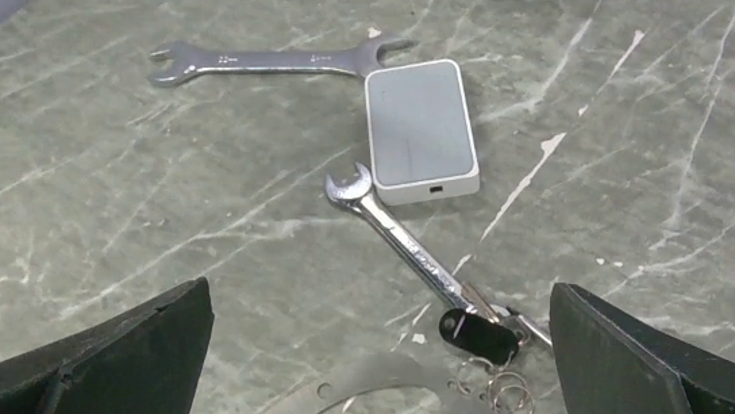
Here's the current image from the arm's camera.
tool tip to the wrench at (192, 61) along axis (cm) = 33.3
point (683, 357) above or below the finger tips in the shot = below
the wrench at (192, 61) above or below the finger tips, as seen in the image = above
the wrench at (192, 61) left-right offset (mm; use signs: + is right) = -172
